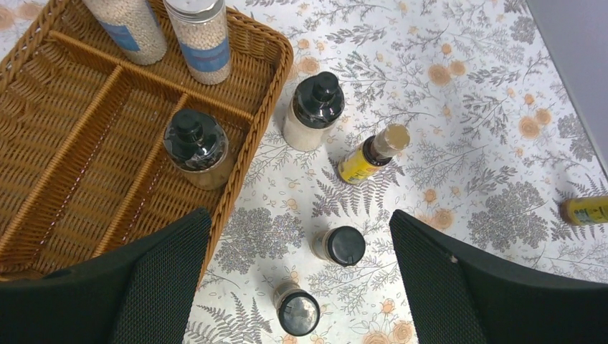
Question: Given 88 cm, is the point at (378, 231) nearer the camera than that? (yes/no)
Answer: yes

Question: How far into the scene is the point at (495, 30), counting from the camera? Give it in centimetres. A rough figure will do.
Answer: 56 cm

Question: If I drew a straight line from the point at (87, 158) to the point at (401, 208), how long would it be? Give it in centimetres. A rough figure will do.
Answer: 42 cm

